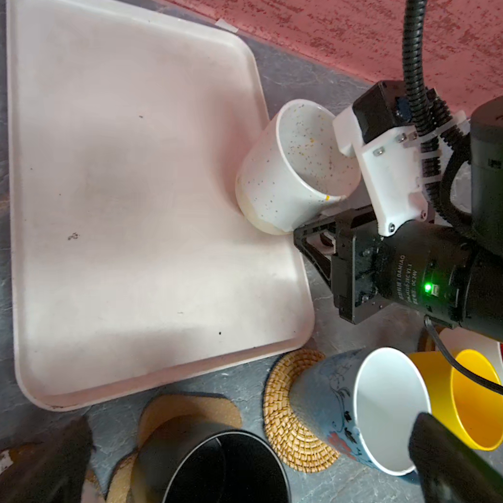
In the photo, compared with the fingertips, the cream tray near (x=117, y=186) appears higher.
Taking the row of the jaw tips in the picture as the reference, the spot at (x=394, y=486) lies below it.
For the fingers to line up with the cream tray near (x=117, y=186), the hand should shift 4.9 in to the left.
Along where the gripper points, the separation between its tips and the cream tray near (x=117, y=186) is 9.6 in.
